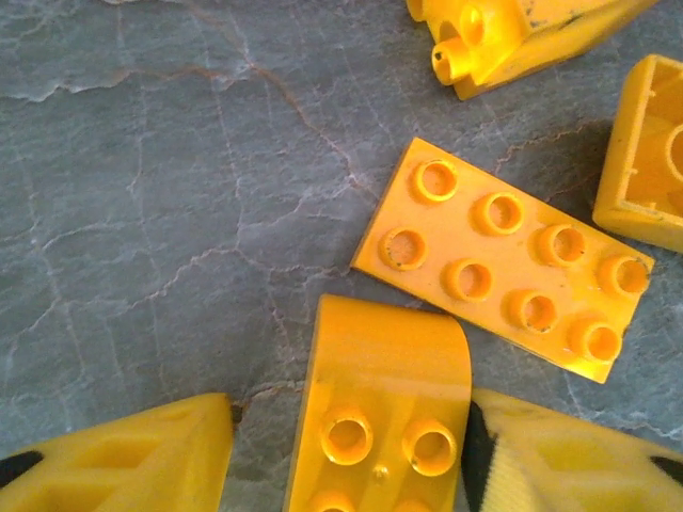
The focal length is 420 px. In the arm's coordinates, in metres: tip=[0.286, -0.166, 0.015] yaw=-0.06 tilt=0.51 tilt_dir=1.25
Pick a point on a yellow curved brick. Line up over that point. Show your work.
Yellow curved brick: at (379, 384)
Spot straight below the gripper: (341, 412)
Error right in the image ~ 0.005 m
Error up in the image ~ 0.009 m
Image right, in the arm's axes = (cos(yaw), sin(yaw)) = (cos(-0.06), sin(-0.06)) = (0.998, -0.060)
Image up, in the arm's axes = (-sin(yaw), cos(yaw)) = (0.060, 0.998)
Move = error right * image right + error up * image up = 0.005 * (0.998, -0.060) + 0.009 * (0.060, 0.998) = (0.006, 0.009) m
Goal = tip + move = (0.286, -0.166) + (0.006, 0.009) = (0.292, -0.157) m
Distance to move = sqrt(0.006**2 + 0.009**2) = 0.011 m
Lined up to begin with (within 0.02 m)? 0.011 < 0.02, so yes
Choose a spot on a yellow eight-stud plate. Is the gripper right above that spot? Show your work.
Yellow eight-stud plate: at (501, 273)
Spot straight below the gripper: (341, 412)
Error right in the image ~ 0.035 m
Error up in the image ~ 0.030 m
Image right, in the arm's axes = (cos(yaw), sin(yaw)) = (cos(-0.06), sin(-0.06)) = (0.998, -0.060)
Image up, in the arm's axes = (-sin(yaw), cos(yaw)) = (0.060, 0.998)
Move = error right * image right + error up * image up = 0.035 * (0.998, -0.060) + 0.030 * (0.060, 0.998) = (0.037, 0.028) m
Goal = tip + move = (0.286, -0.166) + (0.037, 0.028) = (0.323, -0.138) m
Distance to move = sqrt(0.037**2 + 0.028**2) = 0.046 m
Lined up (within 0.02 m)? 0.046 >= 0.02, so no
